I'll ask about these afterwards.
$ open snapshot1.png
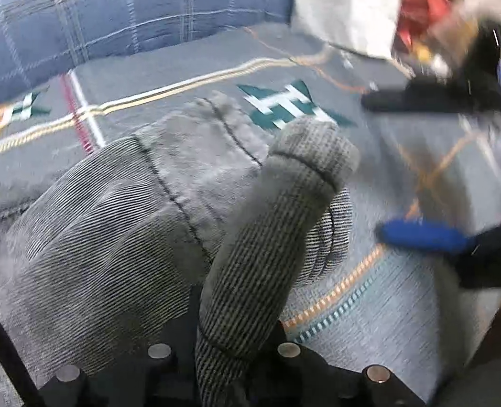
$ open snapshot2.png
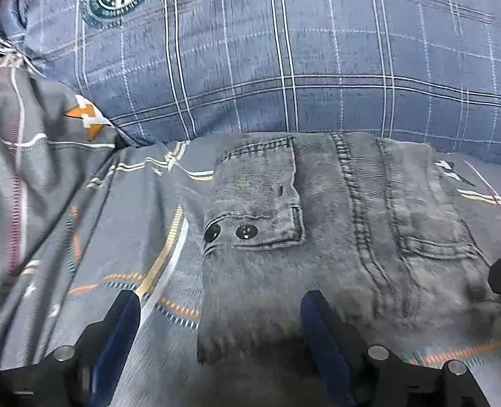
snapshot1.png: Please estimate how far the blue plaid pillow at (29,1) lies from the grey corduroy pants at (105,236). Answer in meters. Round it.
0.34 metres
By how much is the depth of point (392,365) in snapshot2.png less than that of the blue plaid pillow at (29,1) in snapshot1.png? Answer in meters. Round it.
0.15 metres
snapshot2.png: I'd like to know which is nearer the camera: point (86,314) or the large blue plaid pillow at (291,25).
point (86,314)
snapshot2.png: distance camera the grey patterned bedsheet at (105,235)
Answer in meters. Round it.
0.29 metres
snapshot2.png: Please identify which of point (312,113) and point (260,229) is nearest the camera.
point (260,229)
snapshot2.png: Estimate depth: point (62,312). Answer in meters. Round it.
0.21 metres
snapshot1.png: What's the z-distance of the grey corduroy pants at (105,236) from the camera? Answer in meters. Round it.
0.13 metres
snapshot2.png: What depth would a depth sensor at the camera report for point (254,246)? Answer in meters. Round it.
0.19 metres
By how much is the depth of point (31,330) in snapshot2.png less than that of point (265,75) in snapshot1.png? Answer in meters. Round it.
0.10 metres
